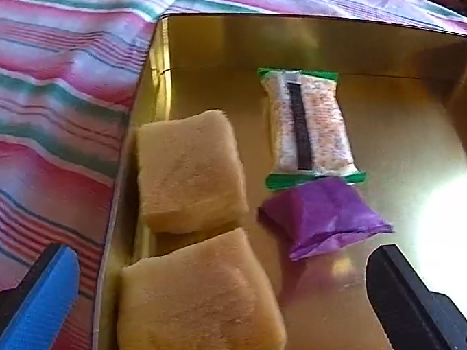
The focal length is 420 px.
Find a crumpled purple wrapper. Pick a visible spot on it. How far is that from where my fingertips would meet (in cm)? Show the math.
Where the fingertips would meet: pixel (220, 241), depth: about 13.1 cm
Crumpled purple wrapper: pixel (324, 221), depth: about 19.8 cm
Forward = object depth - fingertip depth = 19.8 - 13.1 = 6.7 cm
Right of the fingertips: about 5.0 cm
Down from the fingertips: about 0.9 cm
Total distance = sqrt(forward^2 + right^2 + down^2) = sqrt(6.7^2 + 5.0^2 + 0.9^2) = 8.4 cm
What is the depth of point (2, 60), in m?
0.339
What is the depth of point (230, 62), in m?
0.332
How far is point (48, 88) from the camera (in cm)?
30.6
